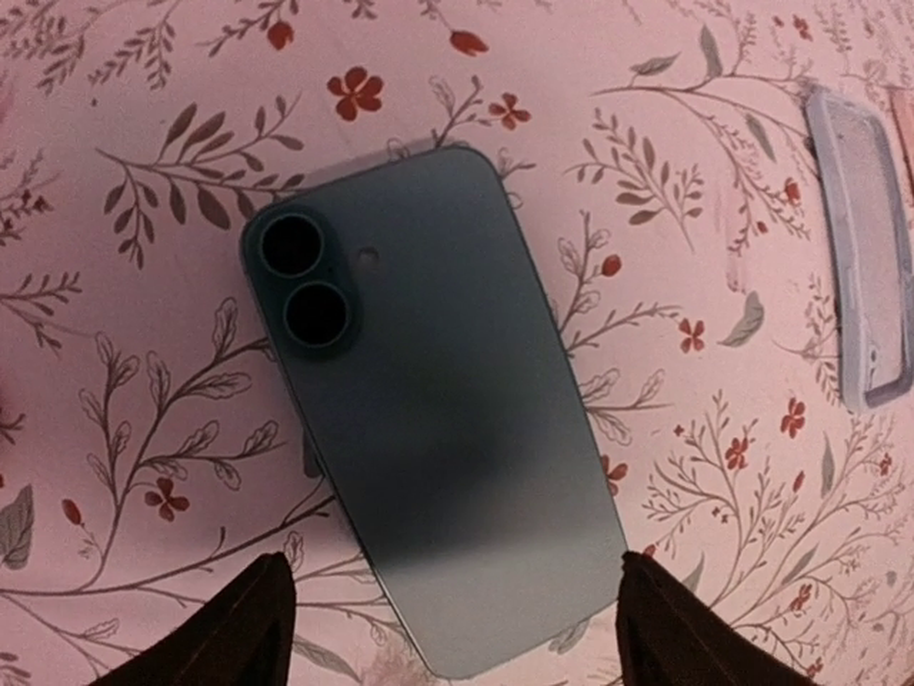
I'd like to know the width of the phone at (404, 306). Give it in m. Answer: 0.070 m
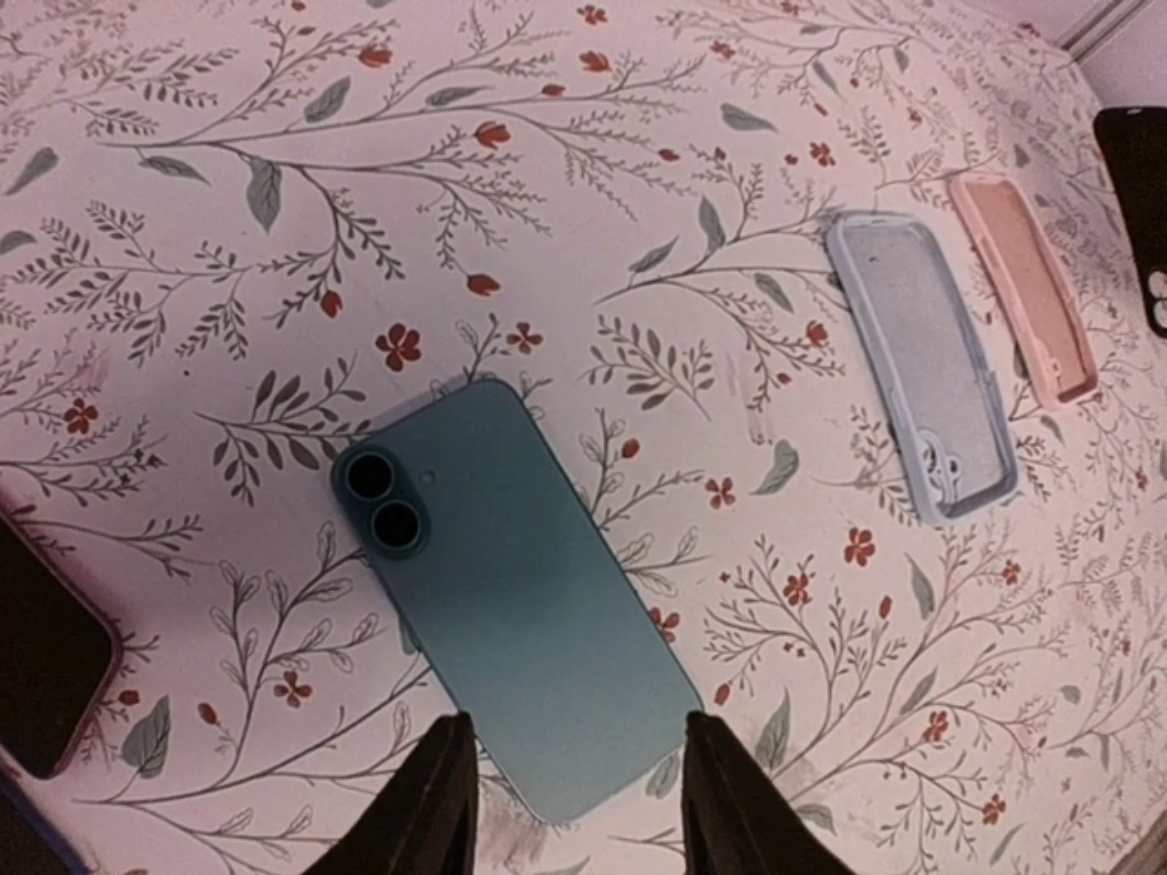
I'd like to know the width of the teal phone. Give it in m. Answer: 0.069 m
